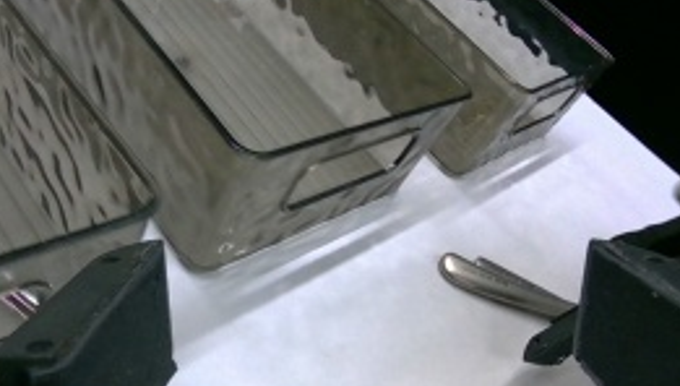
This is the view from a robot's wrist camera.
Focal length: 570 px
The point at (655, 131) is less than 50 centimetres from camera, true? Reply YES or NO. NO
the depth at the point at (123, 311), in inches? Looks like 3.1 inches.
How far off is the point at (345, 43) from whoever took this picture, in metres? It's about 0.344 metres away.
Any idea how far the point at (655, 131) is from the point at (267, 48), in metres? It's about 0.897 metres.
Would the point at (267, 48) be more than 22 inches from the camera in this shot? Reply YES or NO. NO
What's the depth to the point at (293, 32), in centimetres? Maybe 37.1 centimetres.
